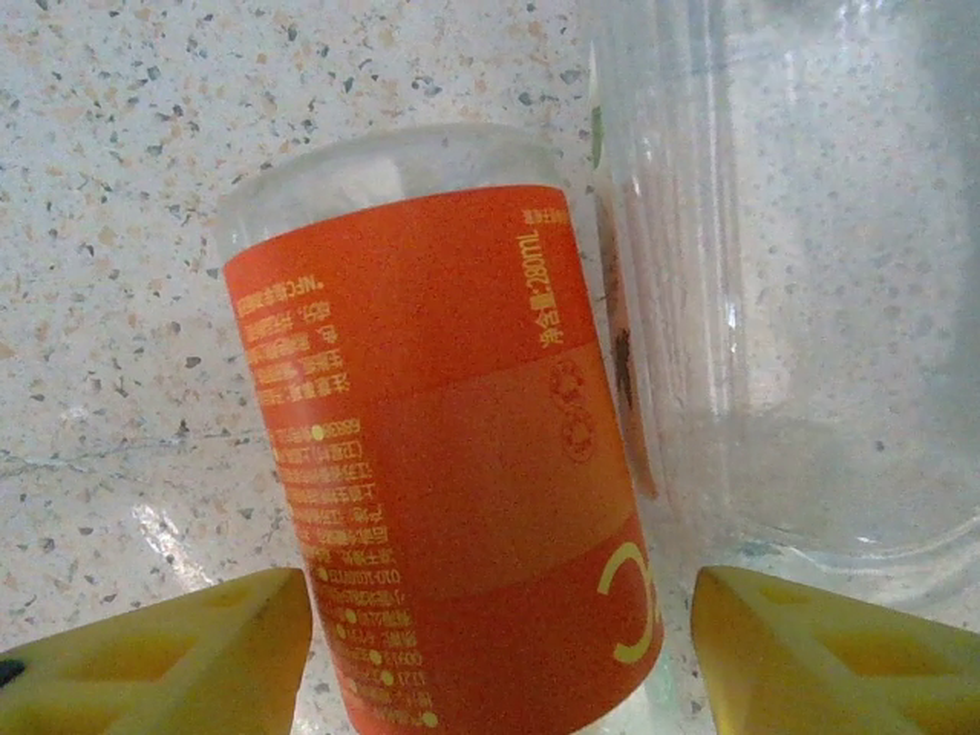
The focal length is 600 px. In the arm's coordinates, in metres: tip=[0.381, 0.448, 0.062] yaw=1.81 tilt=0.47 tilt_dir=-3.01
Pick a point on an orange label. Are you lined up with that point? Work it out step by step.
Orange label: pixel (420, 340)
Spot straight below the gripper: (501, 596)
Offset right in the image ≈ -0.010 m
Offset up in the image ≈ 0.039 m
Image right, in the arm's axes = (cos(yaw), sin(yaw)) = (cos(1.81), sin(1.81)) = (-0.237, 0.972)
Image up, in the arm's axes = (-sin(yaw), cos(yaw)) = (-0.972, -0.237)
Move = offset right × image right + offset up × image up = -0.010 × (-0.237, 0.972) + 0.039 × (-0.972, -0.237) = (-0.036, -0.019) m
Target = tip + move = (0.381, 0.448) + (-0.036, -0.019) = (0.345, 0.429) m
Distance to move = √((-0.036)² + (-0.019)²) = 0.041 m
Lined up (within 0.02 m)? 0.041 ≥ 0.02, so no
